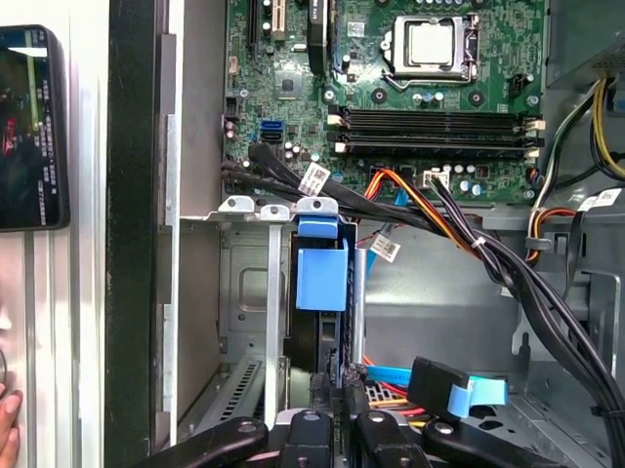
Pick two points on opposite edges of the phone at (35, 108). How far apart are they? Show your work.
Actual span ≈ 16.5 cm
Edge pixels: (35, 25), (35, 229)
Span in pixels = 229 − 25 = 204 px
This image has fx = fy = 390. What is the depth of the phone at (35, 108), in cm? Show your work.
Distance from the camera = focal length × actual span / span in pixels = 390 × 16.5 / 204 = 31.5 cm
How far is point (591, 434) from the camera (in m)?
0.235
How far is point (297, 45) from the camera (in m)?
0.296
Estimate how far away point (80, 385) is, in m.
0.333
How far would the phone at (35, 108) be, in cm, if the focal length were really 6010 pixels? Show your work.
Distance from the camera = focal length × actual span / span in pixels = 6010 × 16.5 / 204 = 486.1 cm
